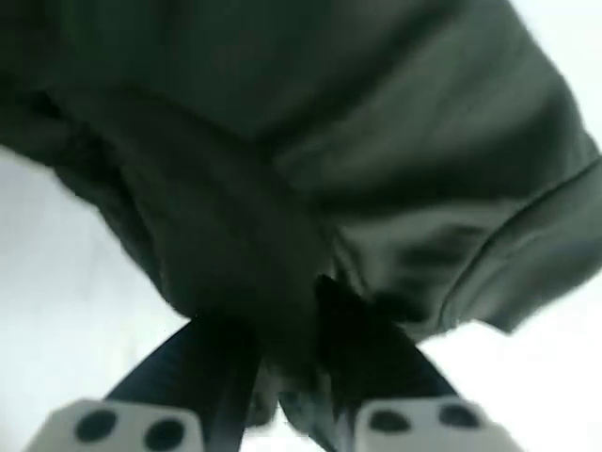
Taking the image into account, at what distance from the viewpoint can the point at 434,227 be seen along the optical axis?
5.42 inches

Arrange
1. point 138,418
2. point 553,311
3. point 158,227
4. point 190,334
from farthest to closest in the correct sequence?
point 553,311 > point 158,227 > point 190,334 > point 138,418

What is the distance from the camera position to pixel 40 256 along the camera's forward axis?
15.1 centimetres

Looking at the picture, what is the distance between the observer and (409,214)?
0.446 feet

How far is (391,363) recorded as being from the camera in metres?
0.093

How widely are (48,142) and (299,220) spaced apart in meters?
0.080

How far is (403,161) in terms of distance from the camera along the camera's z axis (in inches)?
5.31

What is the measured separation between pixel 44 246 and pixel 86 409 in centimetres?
9.7

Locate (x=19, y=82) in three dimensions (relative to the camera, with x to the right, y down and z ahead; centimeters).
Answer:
(-8.6, -4.3, 12.5)

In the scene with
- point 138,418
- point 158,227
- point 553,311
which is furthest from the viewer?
point 553,311

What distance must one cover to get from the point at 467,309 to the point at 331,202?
61 millimetres

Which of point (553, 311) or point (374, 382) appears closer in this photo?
point (374, 382)

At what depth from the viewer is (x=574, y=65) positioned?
0.131m

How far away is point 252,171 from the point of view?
0.431ft

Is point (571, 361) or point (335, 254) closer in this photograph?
point (335, 254)

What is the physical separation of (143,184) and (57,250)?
4.9cm

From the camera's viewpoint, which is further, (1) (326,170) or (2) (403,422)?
(1) (326,170)

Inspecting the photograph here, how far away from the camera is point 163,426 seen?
7.2 cm

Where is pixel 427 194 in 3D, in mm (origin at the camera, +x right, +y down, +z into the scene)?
(37, -10, 135)

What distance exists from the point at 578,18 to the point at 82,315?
0.195m

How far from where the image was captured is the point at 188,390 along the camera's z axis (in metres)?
0.084

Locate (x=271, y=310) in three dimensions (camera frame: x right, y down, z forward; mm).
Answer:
(-11, 24, 122)
